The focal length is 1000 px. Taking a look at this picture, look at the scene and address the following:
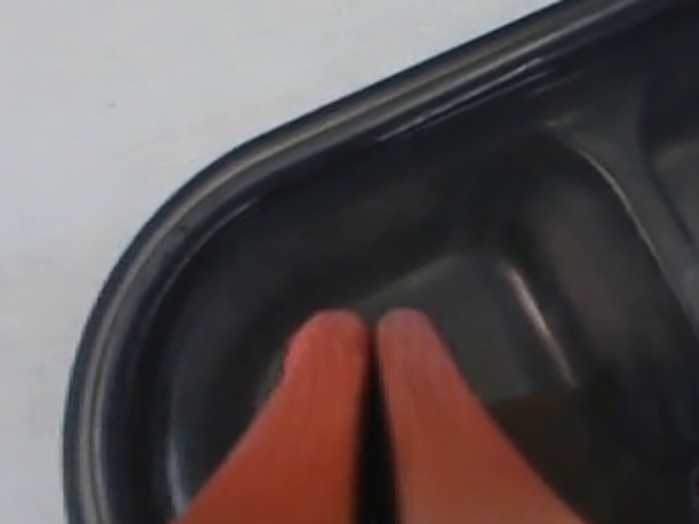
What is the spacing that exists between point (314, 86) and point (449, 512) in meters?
0.119

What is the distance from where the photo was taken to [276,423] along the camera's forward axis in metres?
0.093

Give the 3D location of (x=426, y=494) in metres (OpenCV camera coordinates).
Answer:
(0.006, 0.018, 0.083)

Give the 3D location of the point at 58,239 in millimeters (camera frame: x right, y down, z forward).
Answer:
(-52, -4, 181)

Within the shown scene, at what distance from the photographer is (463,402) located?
3.82 inches

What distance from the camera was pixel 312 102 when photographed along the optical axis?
0.186m

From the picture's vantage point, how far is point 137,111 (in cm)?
18.5

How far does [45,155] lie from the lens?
18.3 cm

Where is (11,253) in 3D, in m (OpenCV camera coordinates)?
(-0.060, -0.002, 0.181)

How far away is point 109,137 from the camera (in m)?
0.184

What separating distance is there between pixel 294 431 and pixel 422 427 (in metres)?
0.011

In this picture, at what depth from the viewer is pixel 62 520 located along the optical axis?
0.573 ft

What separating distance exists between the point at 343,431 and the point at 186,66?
0.365 feet

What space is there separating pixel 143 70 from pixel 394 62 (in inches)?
1.86

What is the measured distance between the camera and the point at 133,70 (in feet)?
0.609

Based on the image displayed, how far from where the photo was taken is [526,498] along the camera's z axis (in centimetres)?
8.2
